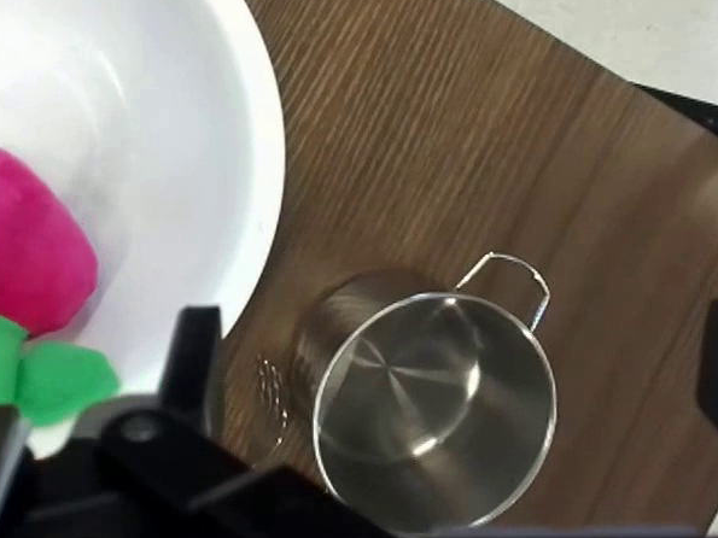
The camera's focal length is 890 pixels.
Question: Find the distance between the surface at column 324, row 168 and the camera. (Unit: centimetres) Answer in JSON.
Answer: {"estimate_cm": 38.6}

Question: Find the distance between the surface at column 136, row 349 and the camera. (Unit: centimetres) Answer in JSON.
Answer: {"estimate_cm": 32.7}

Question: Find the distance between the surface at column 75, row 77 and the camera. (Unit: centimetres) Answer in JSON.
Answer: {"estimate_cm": 34.7}

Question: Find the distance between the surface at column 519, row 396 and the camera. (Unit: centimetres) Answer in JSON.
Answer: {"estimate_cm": 38.9}

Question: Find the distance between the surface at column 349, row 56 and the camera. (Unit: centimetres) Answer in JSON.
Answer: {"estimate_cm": 38.2}

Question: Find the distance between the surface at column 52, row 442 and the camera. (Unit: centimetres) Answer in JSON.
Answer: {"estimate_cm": 30.2}

